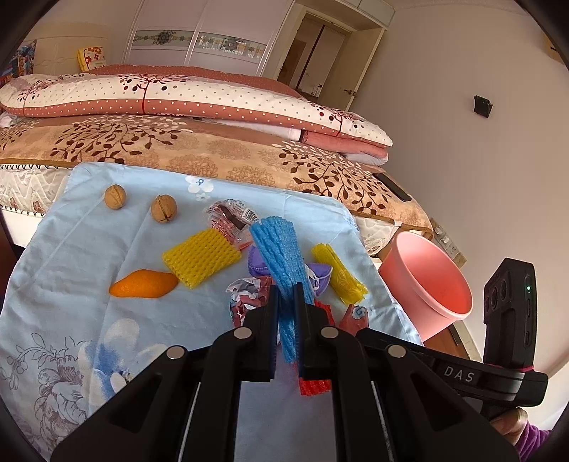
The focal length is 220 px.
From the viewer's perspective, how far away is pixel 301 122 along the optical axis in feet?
1.967

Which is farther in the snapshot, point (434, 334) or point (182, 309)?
point (434, 334)

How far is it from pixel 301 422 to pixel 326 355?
131 millimetres

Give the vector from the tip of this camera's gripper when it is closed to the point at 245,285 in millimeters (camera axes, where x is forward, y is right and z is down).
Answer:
(57, -35, 10)

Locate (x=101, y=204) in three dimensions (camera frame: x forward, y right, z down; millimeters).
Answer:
(226, -259, -43)

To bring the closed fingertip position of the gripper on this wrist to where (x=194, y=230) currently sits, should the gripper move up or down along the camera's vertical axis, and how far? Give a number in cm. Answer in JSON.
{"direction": "up", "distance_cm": 4.0}

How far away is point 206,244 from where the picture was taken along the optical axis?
0.240m

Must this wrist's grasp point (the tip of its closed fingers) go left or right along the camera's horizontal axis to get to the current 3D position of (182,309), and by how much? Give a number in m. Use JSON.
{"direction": "left", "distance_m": 0.097}

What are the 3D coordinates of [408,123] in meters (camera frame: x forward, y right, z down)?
(1.542, 1.089, -0.987)

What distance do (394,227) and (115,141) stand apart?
0.774m

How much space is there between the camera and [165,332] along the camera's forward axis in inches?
6.24

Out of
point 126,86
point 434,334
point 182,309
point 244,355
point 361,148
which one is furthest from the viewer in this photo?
point 361,148

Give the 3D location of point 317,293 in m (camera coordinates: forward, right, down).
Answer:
(0.246, 0.037, 0.068)

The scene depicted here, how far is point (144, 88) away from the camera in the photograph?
424mm

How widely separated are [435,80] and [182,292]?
217.6cm

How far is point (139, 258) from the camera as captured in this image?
7.93 inches

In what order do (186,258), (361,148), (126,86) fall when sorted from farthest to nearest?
(361,148) → (126,86) → (186,258)

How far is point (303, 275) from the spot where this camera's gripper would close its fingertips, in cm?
2.0

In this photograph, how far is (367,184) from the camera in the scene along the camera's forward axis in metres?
0.600

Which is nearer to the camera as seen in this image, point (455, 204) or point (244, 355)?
point (244, 355)

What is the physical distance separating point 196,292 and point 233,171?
0.950 feet

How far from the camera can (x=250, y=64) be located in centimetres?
189.0

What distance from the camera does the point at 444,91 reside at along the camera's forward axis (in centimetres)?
111.6

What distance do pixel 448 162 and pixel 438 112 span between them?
1.504 feet

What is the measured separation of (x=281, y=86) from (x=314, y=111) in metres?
1.027

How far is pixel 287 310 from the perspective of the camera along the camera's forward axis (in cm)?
11.5

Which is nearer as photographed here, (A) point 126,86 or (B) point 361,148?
(A) point 126,86
